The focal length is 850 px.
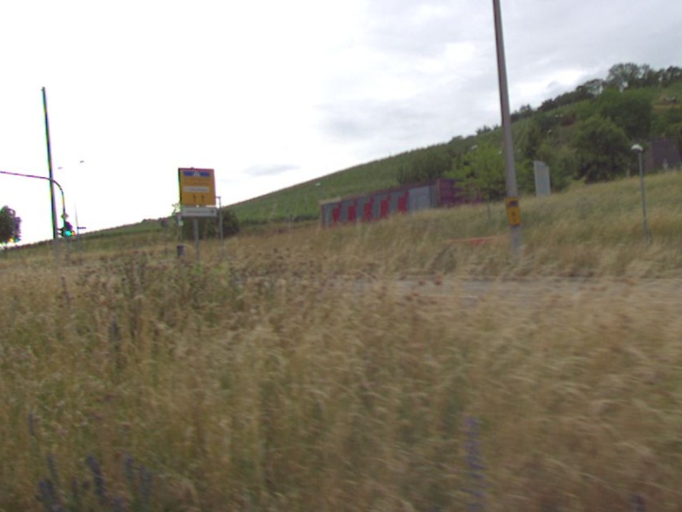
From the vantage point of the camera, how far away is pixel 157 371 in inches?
318

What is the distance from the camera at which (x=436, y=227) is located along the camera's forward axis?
46020 millimetres

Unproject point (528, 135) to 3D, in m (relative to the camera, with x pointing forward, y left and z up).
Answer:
(69.56, -15.68, 9.79)

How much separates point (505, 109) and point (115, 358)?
2323cm

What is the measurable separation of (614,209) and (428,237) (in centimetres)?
933

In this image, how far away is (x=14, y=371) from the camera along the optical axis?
7.99 meters

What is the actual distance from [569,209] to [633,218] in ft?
27.0

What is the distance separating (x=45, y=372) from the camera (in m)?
8.01

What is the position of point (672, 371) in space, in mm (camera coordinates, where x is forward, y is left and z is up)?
(4864, -1962, -666)

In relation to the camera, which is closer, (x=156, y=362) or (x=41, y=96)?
(x=156, y=362)

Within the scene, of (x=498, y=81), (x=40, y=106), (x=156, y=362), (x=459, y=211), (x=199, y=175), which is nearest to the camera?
(x=156, y=362)

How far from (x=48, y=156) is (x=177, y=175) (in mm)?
19501

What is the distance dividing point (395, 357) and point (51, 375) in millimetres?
3633

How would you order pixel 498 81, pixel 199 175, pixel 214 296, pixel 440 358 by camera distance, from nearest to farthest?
pixel 440 358 → pixel 214 296 → pixel 498 81 → pixel 199 175

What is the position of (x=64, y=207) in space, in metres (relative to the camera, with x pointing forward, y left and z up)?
(53.66, 16.68, 2.89)

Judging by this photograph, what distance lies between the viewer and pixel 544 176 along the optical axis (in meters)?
56.3

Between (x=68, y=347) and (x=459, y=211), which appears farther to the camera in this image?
(x=459, y=211)

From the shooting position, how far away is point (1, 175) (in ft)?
169

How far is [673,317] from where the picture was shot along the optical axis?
16.0 feet

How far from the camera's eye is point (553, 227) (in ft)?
121

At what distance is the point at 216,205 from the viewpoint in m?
42.7

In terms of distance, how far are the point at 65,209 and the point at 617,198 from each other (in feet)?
108

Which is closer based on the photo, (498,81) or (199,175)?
(498,81)
